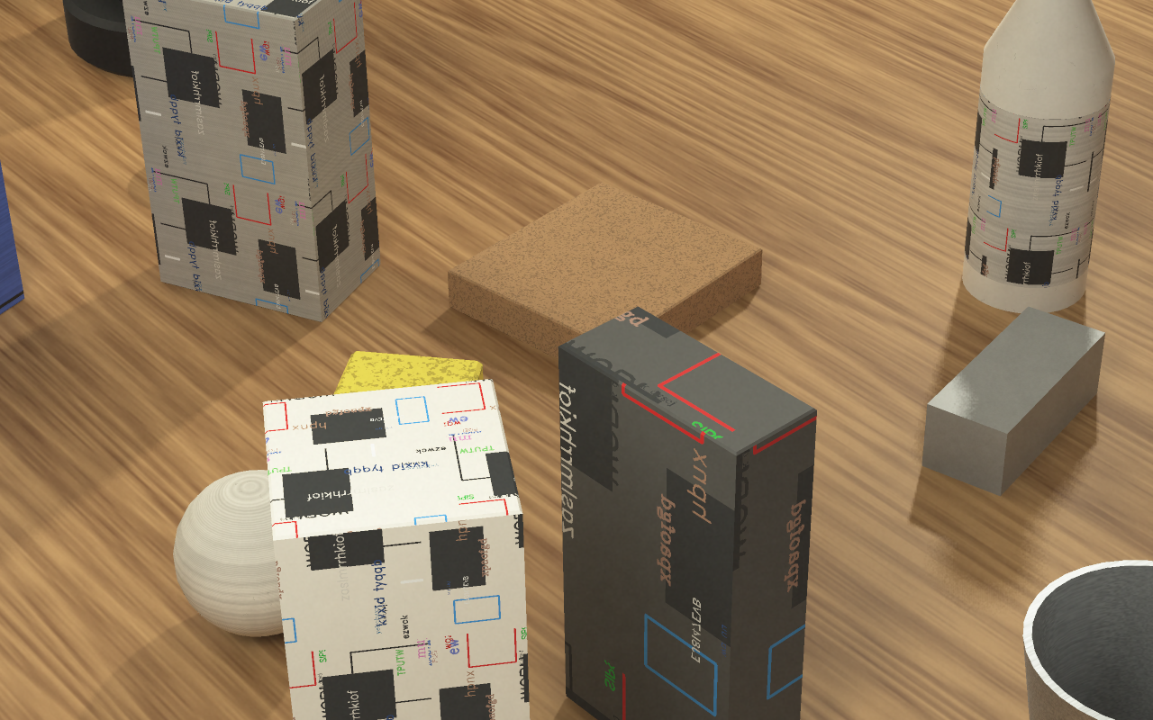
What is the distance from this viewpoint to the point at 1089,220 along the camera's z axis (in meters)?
1.10

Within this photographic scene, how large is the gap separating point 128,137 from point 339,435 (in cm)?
63.5

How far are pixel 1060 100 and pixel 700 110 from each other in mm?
290

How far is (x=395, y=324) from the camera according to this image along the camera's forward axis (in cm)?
111.5

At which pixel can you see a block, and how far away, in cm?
(1012, 400), 99.6 cm

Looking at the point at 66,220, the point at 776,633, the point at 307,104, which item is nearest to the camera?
the point at 776,633

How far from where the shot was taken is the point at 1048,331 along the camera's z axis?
1040 mm

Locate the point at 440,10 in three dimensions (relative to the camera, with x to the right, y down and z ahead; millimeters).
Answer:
(-84, -216, 1409)

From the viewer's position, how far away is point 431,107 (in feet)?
4.27

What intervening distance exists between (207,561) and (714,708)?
21.1 centimetres

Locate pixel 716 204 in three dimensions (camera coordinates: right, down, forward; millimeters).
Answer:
(74, -82, 1207)

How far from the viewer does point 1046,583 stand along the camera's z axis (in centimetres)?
94.5

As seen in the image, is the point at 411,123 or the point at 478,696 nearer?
the point at 478,696

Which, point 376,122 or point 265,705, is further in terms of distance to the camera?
point 376,122

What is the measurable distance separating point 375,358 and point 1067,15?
0.35 metres

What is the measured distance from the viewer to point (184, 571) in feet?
2.94

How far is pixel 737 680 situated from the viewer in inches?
31.59

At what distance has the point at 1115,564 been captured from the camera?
81.2 centimetres
